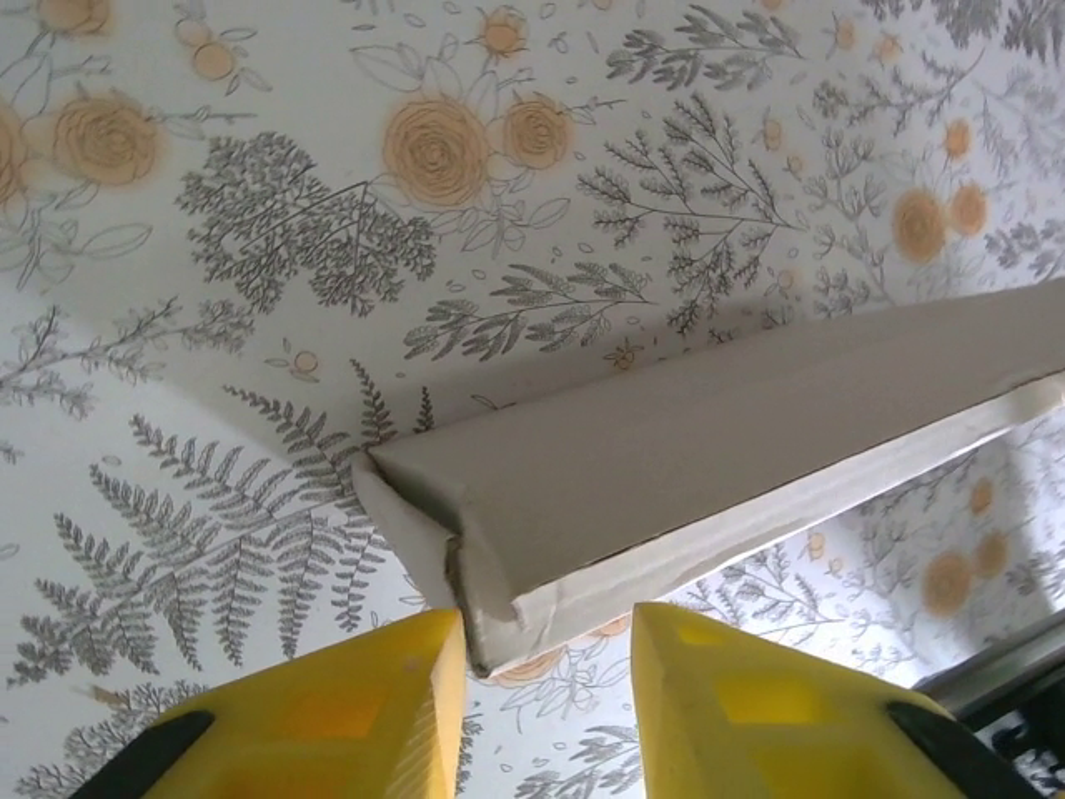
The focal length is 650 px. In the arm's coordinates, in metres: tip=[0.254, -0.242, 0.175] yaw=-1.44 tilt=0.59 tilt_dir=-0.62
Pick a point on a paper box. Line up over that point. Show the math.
Paper box: pixel (563, 508)
Where the gripper would land: (495, 591)
Error right in the image ≈ 0.021 m
Error up in the image ≈ 0.010 m
Image right, in the arm's axes = (cos(yaw), sin(yaw)) = (cos(-1.44), sin(-1.44)) = (0.130, -0.991)
Image up, in the arm's axes = (-sin(yaw), cos(yaw)) = (0.991, 0.130)
Move = error right * image right + error up * image up = 0.021 * (0.130, -0.991) + 0.010 * (0.991, 0.130) = (0.013, -0.020) m
New position = tip + move = (0.254, -0.242) + (0.013, -0.020) = (0.267, -0.262) m
Distance to move = sqrt(0.013^2 + (-0.020)^2) = 0.024 m
Lined up before moving (within 0.02 m)? 0.024 >= 0.02, so no
